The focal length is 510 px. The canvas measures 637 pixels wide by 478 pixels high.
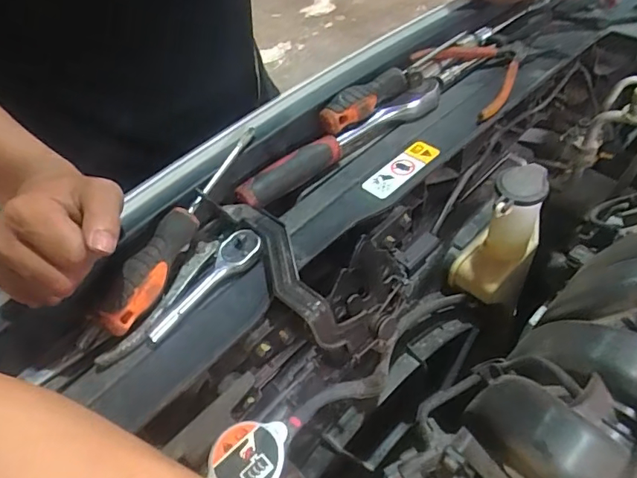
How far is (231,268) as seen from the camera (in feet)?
1.27

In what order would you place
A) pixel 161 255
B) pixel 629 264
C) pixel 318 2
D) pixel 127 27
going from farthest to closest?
pixel 318 2 → pixel 127 27 → pixel 629 264 → pixel 161 255

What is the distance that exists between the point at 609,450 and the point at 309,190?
0.29 m

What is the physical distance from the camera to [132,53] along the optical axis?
1.729 feet

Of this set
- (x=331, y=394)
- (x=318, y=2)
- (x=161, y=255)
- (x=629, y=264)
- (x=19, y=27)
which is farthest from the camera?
(x=318, y=2)

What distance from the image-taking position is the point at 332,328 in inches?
14.12

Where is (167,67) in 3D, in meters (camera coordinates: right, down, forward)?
(-0.161, -0.182, 0.545)

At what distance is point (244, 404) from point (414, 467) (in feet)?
0.42

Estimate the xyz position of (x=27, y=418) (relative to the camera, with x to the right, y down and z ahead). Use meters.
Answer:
(-0.123, 0.076, 0.218)

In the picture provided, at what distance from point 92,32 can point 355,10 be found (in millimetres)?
1868

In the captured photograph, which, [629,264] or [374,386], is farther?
[629,264]

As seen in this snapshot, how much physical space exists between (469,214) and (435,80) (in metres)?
0.15

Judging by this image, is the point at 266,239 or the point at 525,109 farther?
the point at 525,109

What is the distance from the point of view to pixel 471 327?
1.752 feet

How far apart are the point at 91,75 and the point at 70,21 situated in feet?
0.23

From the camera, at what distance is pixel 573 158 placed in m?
0.61

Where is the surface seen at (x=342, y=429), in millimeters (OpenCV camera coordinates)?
(20, 159, 431)

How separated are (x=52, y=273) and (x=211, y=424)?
140mm

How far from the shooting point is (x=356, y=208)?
418 millimetres

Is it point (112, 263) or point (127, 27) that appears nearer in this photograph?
point (112, 263)

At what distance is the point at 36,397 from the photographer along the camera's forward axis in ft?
0.76

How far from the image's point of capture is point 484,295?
0.52 m

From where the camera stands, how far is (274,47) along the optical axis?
81.61 inches
